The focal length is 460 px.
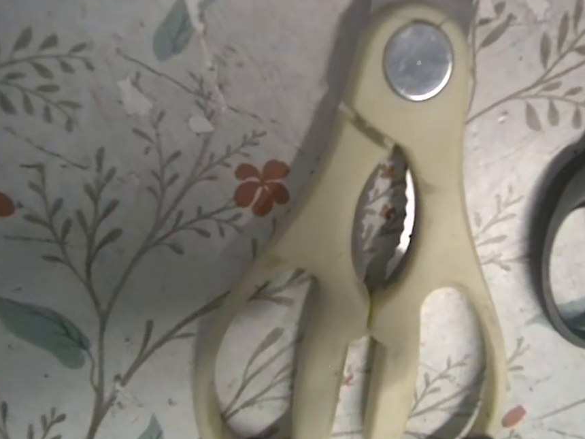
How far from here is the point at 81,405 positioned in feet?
0.445

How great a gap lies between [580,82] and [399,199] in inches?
2.04

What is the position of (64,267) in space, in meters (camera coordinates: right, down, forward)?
(-0.054, 0.011, 0.123)

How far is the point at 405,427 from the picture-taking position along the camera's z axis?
130 millimetres

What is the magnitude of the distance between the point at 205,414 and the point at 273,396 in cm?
1.9

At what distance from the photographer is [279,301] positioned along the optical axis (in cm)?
12.3

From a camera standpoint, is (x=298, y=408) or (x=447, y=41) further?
(x=298, y=408)

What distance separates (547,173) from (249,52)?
0.259 ft

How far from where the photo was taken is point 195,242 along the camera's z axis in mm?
119

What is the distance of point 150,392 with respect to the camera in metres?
0.134

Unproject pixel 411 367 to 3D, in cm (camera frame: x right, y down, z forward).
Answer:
(3.3, 3.8, 12.2)

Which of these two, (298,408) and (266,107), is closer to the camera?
(266,107)

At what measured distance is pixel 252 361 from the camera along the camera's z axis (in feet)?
0.424

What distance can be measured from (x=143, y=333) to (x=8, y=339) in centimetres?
3.3

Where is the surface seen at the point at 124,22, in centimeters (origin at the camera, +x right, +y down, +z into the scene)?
(-3.5, -4.0, 10.3)

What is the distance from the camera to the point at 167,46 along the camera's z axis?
104 mm

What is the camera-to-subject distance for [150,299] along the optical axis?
0.125m

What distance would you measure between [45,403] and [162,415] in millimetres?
30

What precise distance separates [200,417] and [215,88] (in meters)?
0.085

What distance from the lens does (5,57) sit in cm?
10.7
